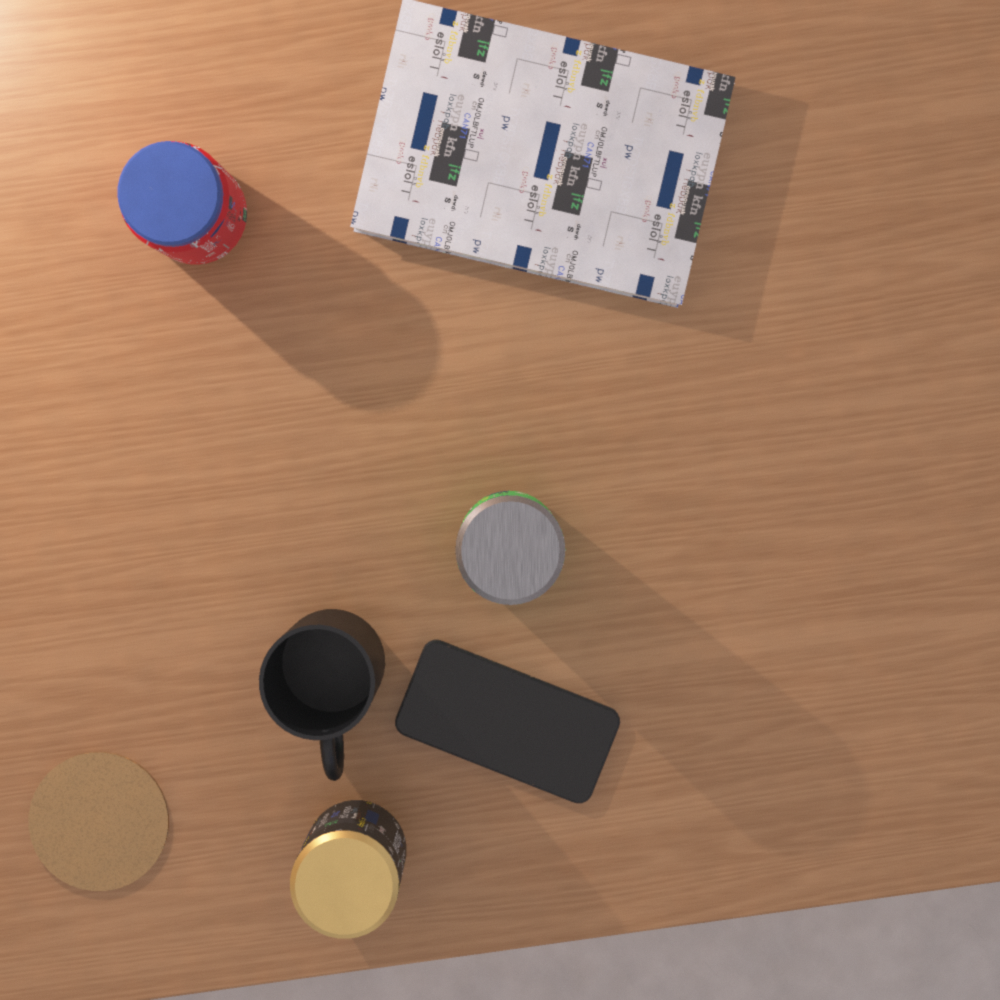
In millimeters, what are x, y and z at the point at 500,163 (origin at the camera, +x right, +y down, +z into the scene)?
(0, -240, 1247)

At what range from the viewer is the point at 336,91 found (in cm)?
127.3

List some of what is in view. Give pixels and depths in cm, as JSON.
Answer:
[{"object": "can", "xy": [349, 869], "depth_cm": 118.2}]

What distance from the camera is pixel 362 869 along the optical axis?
3.879 ft

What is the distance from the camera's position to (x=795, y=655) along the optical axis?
1288 millimetres

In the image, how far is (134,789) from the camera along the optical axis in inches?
50.66

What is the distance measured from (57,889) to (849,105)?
81.9 centimetres

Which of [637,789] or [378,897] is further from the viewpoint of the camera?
[637,789]

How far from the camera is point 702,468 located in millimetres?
1283

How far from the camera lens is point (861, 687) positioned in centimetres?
128.9

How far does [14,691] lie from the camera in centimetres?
128.8

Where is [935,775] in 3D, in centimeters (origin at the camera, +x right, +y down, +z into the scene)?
(32.2, 20.3, 129.1)

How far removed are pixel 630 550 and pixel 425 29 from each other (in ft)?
1.32

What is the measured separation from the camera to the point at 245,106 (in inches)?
50.13

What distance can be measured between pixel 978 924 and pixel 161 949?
100.2 cm

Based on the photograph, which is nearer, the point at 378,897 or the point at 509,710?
the point at 378,897

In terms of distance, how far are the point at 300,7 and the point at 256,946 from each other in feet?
2.26
